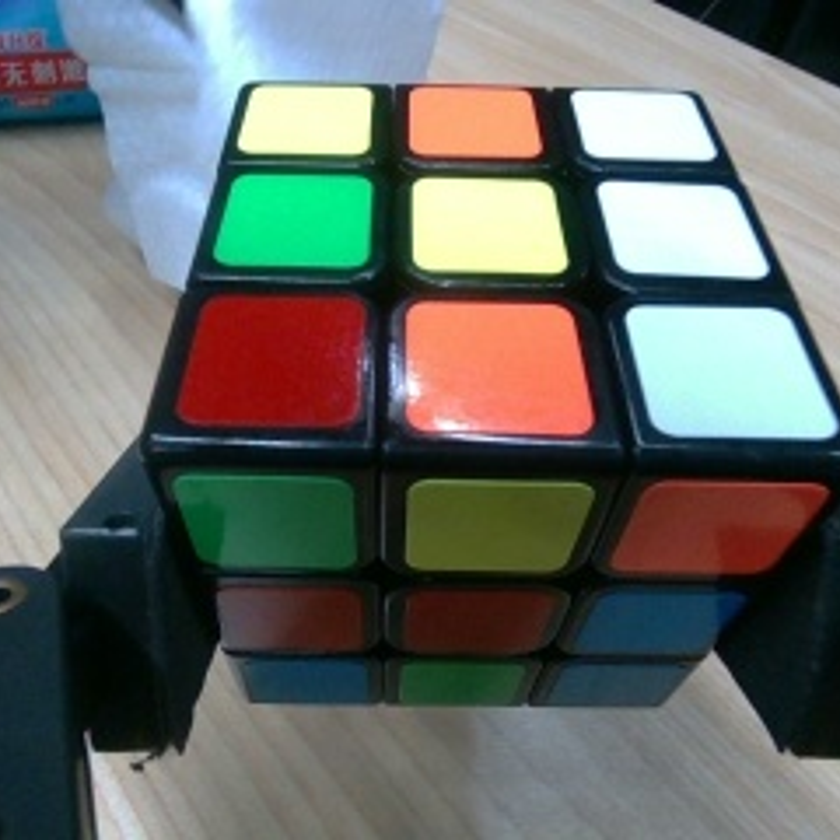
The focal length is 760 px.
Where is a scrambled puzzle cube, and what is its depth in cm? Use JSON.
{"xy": [498, 439], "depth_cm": 6.4}
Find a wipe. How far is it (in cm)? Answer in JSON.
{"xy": [180, 40], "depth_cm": 16.8}
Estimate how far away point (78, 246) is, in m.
0.241
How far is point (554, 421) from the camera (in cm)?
6.5
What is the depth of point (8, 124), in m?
0.284
